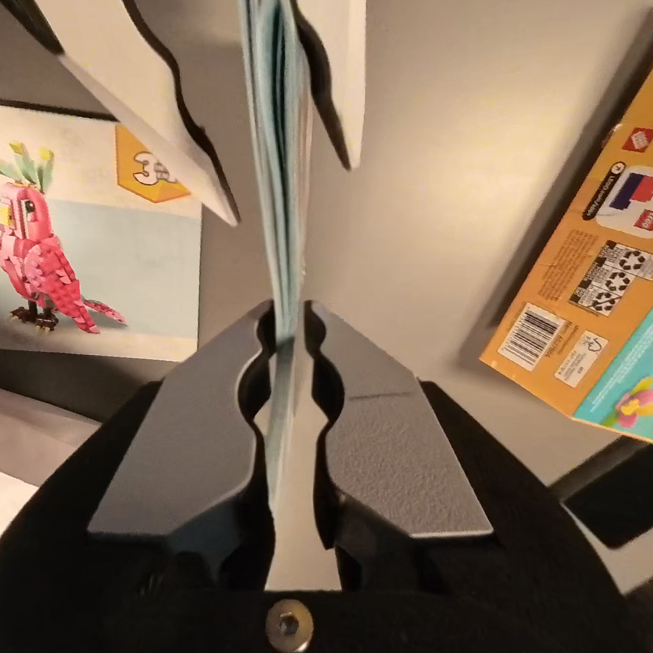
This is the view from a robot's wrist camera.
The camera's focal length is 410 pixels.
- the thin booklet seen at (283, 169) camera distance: 100 mm
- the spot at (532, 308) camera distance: 241 mm
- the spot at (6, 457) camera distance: 202 mm
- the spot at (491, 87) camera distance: 214 mm
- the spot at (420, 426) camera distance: 85 mm
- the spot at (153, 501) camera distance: 66 mm
